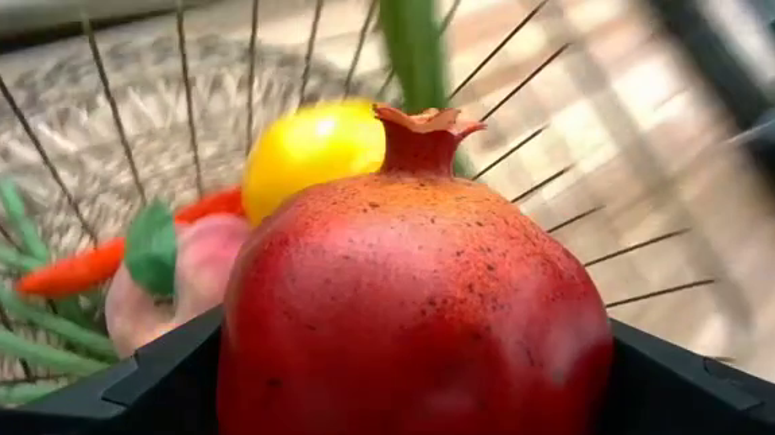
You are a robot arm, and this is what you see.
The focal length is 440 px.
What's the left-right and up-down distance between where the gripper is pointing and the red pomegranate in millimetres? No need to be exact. left by 5 millimeters / up by 24 millimeters
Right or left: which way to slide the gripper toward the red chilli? left
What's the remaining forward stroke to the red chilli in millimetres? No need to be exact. roughly 87 millimeters
